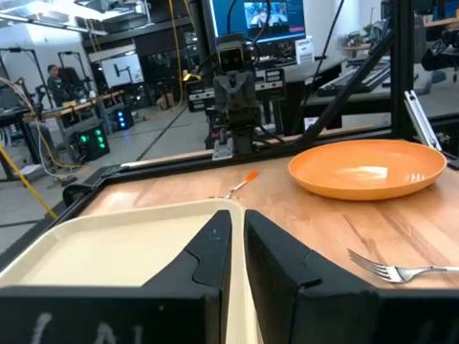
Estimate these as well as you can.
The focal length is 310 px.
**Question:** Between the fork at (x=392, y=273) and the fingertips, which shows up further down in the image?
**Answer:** In the image, the fork at (x=392, y=273) appears further down.

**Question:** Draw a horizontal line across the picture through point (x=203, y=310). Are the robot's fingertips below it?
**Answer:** No.

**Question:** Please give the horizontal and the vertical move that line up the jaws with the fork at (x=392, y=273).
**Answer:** Needs 185 millimeters to the right and 153 millimeters down to point at the fork at (x=392, y=273).

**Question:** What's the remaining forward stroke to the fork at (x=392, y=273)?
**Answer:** Around 173 millimeters to go.

